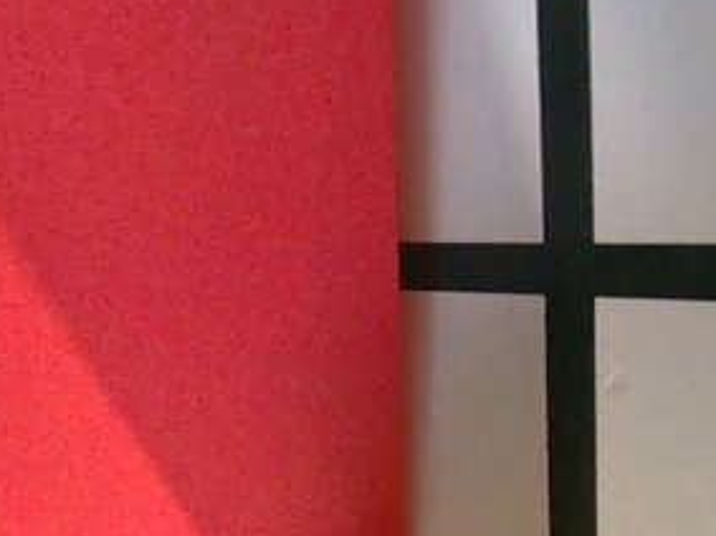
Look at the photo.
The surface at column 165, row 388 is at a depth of 99mm.
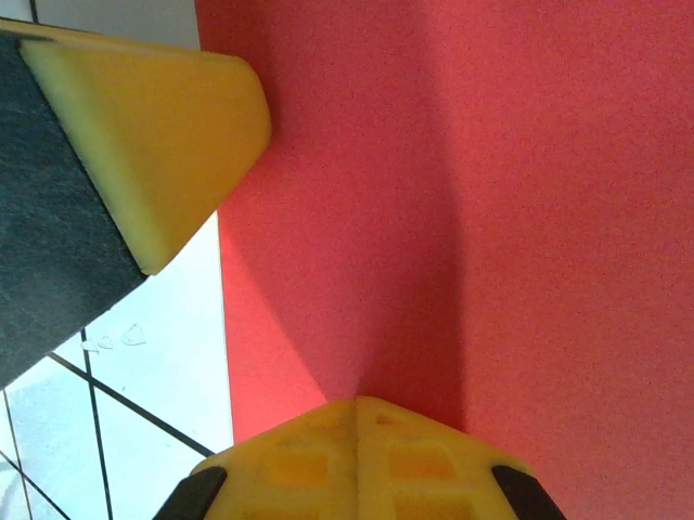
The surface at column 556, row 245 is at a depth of 65mm.
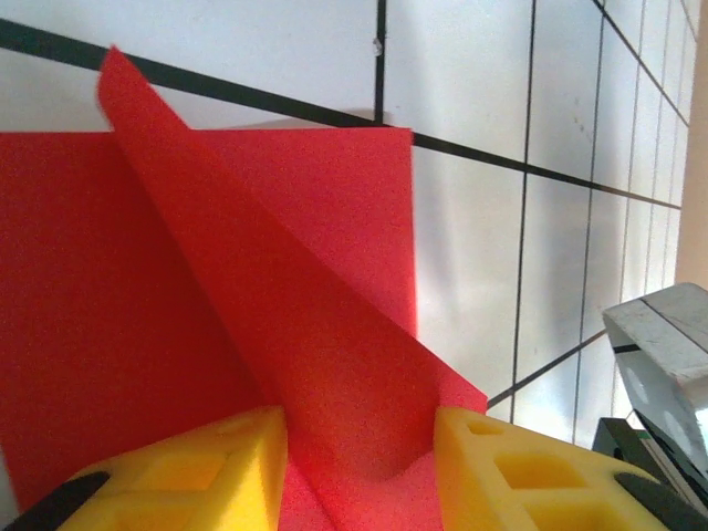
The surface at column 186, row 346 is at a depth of 81mm.
